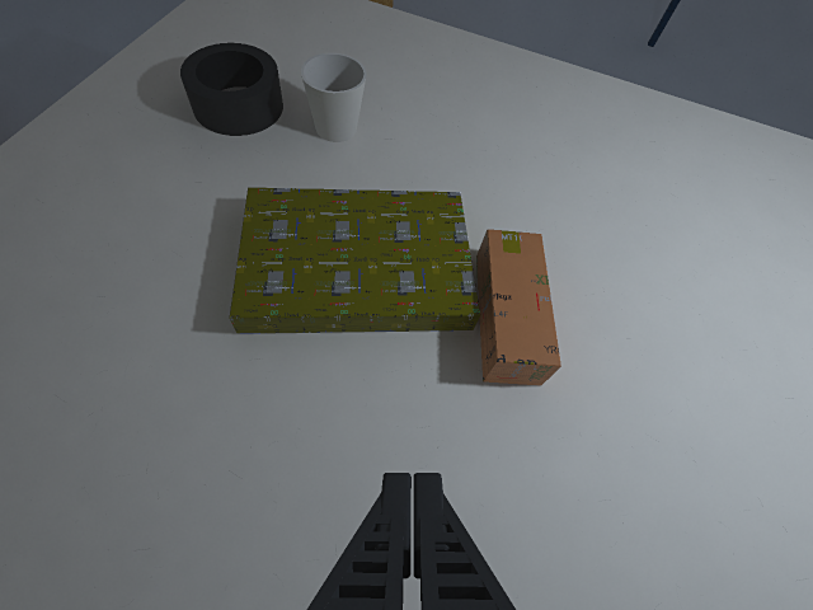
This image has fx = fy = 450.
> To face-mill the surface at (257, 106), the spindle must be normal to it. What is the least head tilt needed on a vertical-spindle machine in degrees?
About 90 deg
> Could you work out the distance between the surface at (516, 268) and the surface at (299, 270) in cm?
About 20.4 cm
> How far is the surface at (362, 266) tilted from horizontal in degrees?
About 0 deg
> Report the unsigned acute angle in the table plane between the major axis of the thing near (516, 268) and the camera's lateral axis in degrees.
About 88 deg
